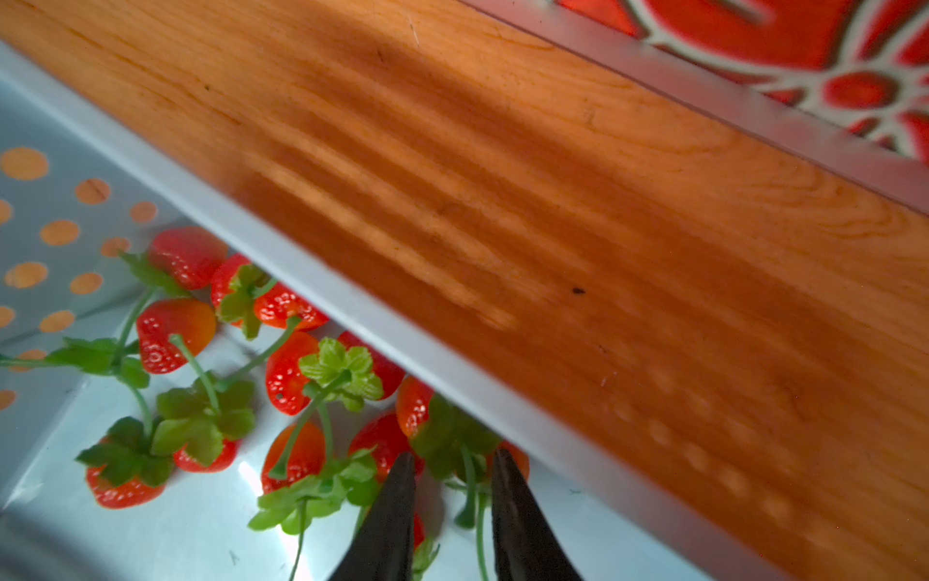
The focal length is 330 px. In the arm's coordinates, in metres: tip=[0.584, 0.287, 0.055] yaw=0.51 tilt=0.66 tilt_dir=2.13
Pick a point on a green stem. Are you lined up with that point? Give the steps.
Green stem: pixel (469, 483)
Spot straight below the gripper: (458, 459)
Offset right in the image: about 0.004 m
Offset up in the image: about -0.007 m
Image right, in the arm's axes = (cos(yaw), sin(yaw)) = (cos(0.51), sin(0.51)) = (0.873, 0.488)
Image up, in the arm's axes = (-sin(yaw), cos(yaw)) = (-0.488, 0.873)
Move = offset right * image right + offset up * image up = 0.004 * (0.873, 0.488) + (-0.007) * (-0.488, 0.873) = (0.007, -0.004) m
Target = tip + move = (0.584, 0.287) + (0.007, -0.004) = (0.591, 0.283) m
Length of the move = sqrt(0.007^2 + (-0.004)^2) = 0.008 m
Lined up (within 0.02 m)? 0.008 < 0.02, so yes
